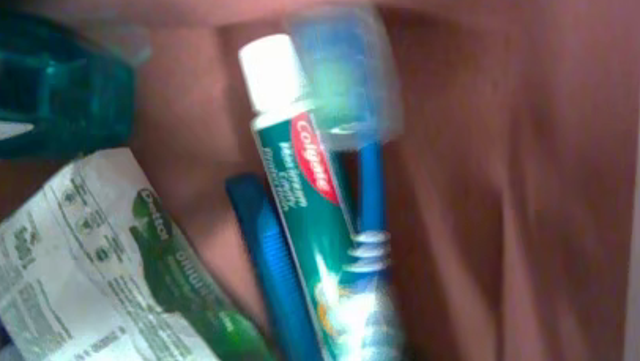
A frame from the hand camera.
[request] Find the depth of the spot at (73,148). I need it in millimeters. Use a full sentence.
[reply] The picture puts the spot at (73,148) at a depth of 146 millimeters.
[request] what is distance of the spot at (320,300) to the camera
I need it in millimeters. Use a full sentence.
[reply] In this image, the depth of the spot at (320,300) is roughly 136 millimeters.
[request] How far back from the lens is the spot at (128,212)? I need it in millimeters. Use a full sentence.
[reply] The z-distance from the camera to the spot at (128,212) is 138 millimeters.
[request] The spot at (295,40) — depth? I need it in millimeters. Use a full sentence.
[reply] The distance from the camera to the spot at (295,40) is 134 millimeters.
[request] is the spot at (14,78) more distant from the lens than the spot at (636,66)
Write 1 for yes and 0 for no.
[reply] 1
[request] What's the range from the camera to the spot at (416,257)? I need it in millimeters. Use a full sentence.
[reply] From the lens, the spot at (416,257) is about 155 millimeters away.
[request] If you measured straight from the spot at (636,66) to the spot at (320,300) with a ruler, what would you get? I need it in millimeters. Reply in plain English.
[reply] Straight-line distance, the spot at (636,66) to the spot at (320,300): 93 millimeters.
